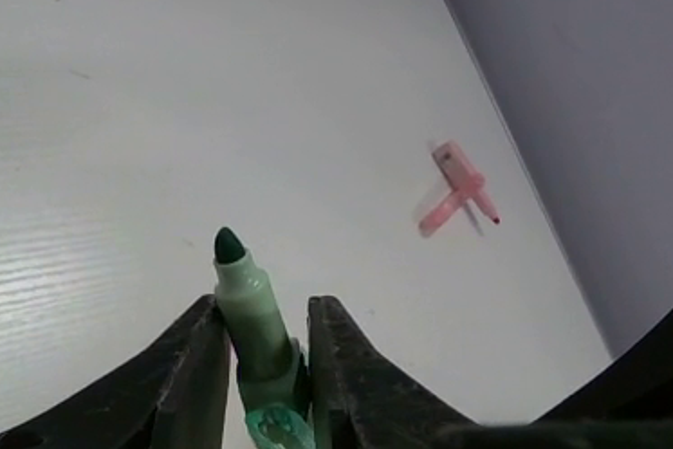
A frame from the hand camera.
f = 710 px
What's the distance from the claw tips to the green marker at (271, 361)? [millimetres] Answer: 18
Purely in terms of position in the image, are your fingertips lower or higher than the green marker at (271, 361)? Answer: higher
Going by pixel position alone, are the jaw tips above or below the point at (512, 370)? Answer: above
